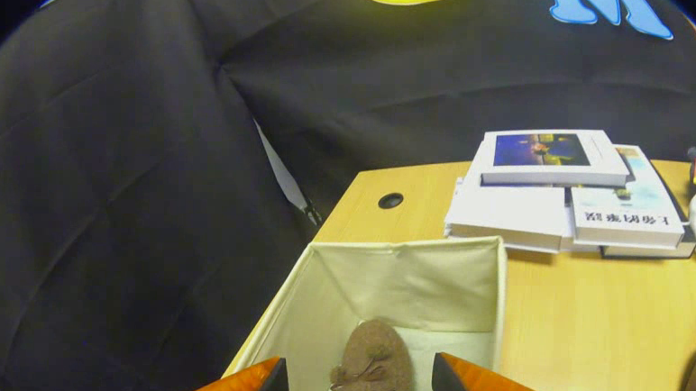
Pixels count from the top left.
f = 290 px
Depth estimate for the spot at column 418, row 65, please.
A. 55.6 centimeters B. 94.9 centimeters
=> A
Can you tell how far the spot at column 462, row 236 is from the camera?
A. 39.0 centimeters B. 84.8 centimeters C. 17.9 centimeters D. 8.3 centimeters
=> A
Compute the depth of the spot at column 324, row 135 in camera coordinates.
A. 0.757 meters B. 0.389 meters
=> A
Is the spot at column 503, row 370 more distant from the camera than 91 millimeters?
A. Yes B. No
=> A
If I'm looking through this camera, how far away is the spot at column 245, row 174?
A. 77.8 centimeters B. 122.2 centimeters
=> A
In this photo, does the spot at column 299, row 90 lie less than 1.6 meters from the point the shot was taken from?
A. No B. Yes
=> B
